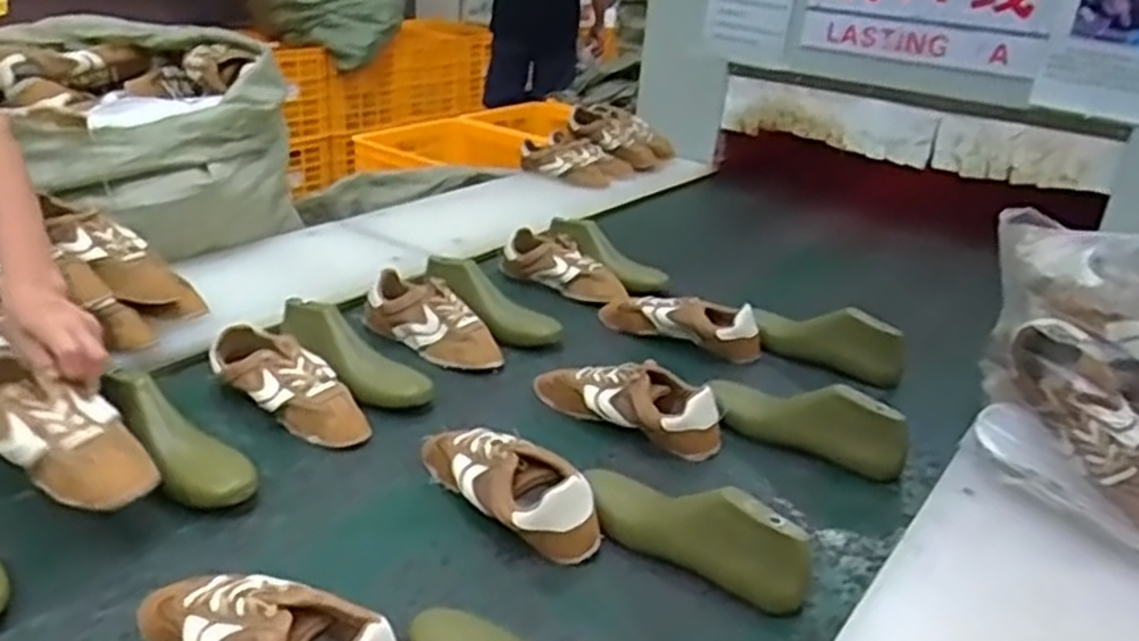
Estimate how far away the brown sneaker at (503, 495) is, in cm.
90.6
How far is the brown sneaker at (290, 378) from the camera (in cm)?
104.8
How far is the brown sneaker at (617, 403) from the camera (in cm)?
108.8
